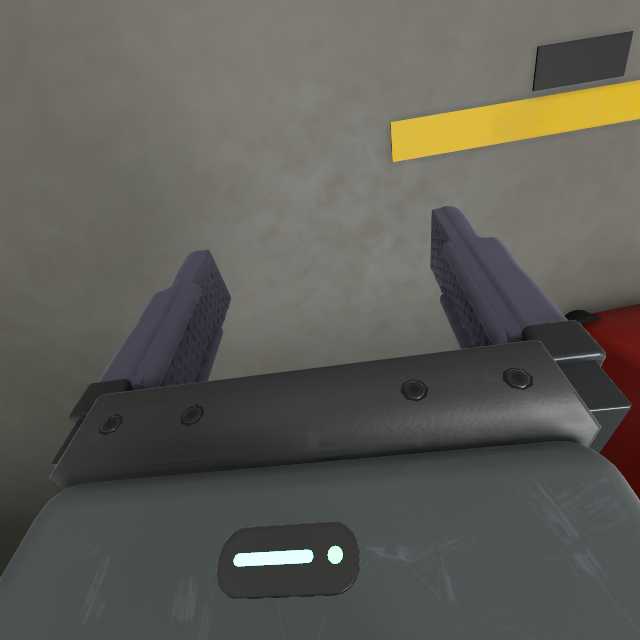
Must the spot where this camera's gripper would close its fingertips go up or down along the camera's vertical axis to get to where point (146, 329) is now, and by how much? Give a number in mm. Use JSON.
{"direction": "down", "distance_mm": 31}

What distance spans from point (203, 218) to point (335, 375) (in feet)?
1.92

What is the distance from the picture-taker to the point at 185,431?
64mm

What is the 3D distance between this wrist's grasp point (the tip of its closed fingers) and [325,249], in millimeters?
495

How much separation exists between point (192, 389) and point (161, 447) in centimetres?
1.3

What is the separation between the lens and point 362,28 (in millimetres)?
496

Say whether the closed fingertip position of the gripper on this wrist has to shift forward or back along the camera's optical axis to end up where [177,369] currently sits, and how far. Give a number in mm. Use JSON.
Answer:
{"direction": "back", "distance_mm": 41}

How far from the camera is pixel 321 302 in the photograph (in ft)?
2.24

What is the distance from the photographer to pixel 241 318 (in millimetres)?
675

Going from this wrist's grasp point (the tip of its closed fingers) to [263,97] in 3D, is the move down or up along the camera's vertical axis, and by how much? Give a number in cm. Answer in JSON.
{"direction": "up", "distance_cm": 31.4}

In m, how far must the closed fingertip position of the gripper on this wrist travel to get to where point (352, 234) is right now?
0.50

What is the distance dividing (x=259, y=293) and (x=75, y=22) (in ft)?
1.50

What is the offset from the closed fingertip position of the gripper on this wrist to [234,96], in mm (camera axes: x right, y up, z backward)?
(-131, 312, -362)

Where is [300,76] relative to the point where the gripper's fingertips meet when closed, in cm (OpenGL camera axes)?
(-3.0, 34.3, -36.1)

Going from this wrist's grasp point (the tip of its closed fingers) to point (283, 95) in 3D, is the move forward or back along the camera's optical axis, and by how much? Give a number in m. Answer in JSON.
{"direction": "forward", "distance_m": 0.369}

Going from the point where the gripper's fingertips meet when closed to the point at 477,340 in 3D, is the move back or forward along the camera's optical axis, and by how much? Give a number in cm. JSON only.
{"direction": "back", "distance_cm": 4.8}

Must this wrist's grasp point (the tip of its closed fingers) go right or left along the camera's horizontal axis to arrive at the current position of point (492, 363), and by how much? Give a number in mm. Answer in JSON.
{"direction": "right", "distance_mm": 31}

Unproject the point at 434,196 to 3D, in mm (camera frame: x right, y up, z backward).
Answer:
(210, 227, -618)

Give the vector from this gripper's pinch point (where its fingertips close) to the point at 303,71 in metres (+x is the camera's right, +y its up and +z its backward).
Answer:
(-0.026, 0.349, -0.359)

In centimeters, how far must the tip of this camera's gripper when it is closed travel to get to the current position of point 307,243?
48.9
